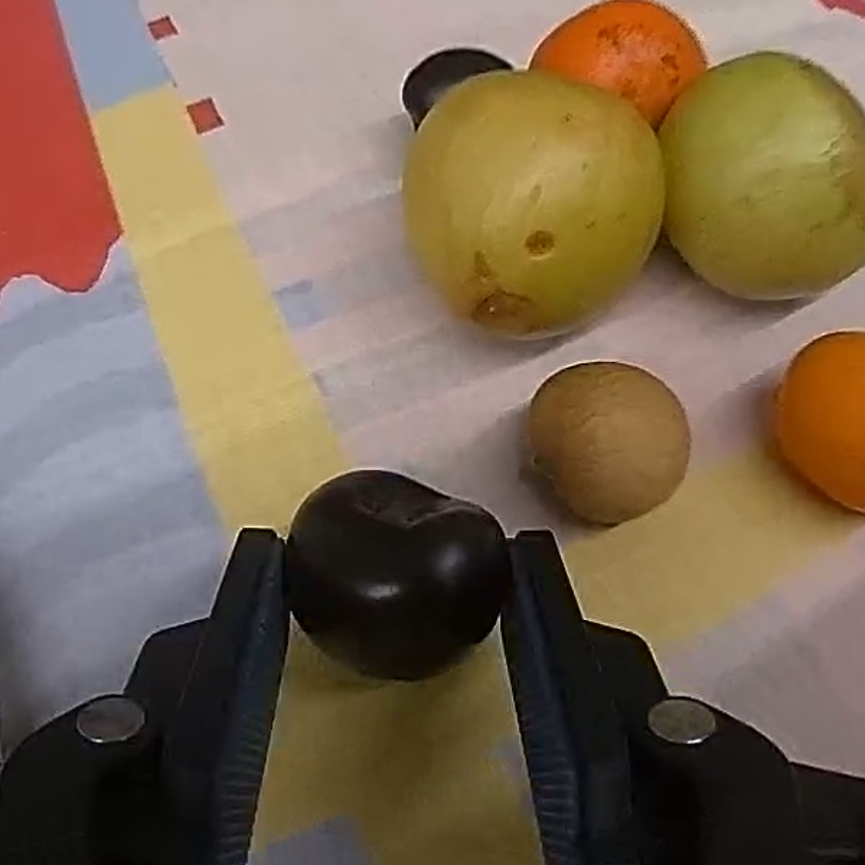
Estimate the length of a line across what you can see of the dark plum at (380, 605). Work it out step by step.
Actual size ~ 2.7 cm
Edge pixels: (354, 671), (429, 487)
Apparent size = sqrt((429 - 354)**2 + (671 - 487)**2) = 199 px
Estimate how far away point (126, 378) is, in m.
0.171
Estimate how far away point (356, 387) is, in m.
0.167
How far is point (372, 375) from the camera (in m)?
0.169
